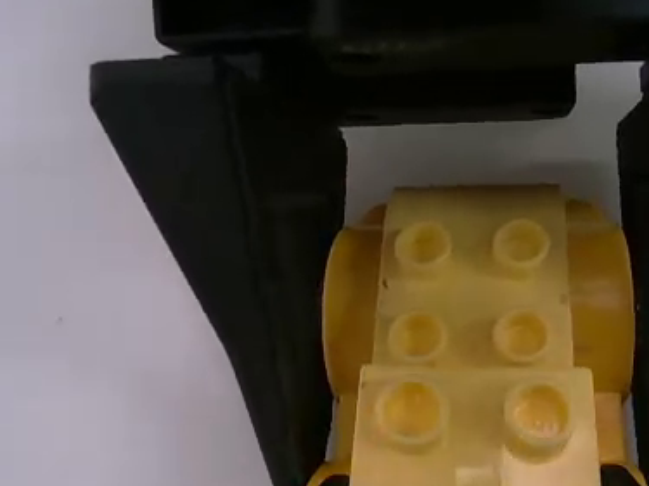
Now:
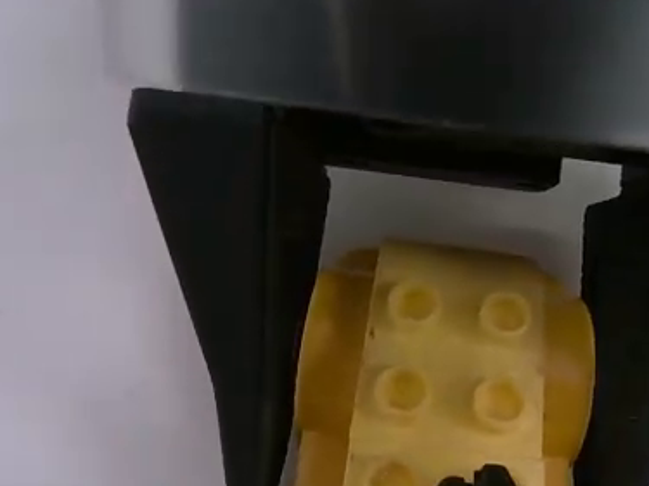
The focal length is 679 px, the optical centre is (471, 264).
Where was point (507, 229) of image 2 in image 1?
[546, 167]
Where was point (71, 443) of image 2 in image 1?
[139, 435]
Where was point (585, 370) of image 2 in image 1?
[628, 297]
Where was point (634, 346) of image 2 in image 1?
out of view
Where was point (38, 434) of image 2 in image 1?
[109, 430]
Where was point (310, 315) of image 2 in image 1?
[333, 278]
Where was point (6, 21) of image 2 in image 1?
[42, 49]
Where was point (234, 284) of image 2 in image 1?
[233, 251]
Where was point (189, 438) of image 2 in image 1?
[247, 418]
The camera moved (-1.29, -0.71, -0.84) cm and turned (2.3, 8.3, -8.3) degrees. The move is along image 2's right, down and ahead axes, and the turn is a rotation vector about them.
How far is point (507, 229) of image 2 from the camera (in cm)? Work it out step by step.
Same point in image 1: (546, 167)
Lens distortion: small
Without the rotation = (546, 167) rotated by (-2.3, -8.3, 8.3) degrees = (459, 200)
Parallax in x = 459 - 507 = -48 px
Pixels from centre = 459 - 471 = -12 px
Depth = (focal length · move right - pixels from centre · move ahead) / parallax = (679 · (-1.29) - (-12) · (-0.84)) / (-48) = (-875.91 - 10.08) / (-48) = -885.99 / (-48) = 18.5 cm
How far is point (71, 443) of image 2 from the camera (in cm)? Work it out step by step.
Same point in image 1: (139, 435)
Lens distortion: small
Without the rotation = (139, 435) rotated by (-2.3, -8.3, 8.3) degrees = (-24, 419)
Parallax in x = -24 - 71 = -95 px
Pixels from centre = -24 - 471 = -495 px
Depth = (focal length · move right - pixels from centre · move ahead) / parallax = (679 · (-1.29) - (-495) · (-0.84)) / (-95) = (-875.91 - 415.8) / (-95) = -1291.71 / (-95) = 13.6 cm
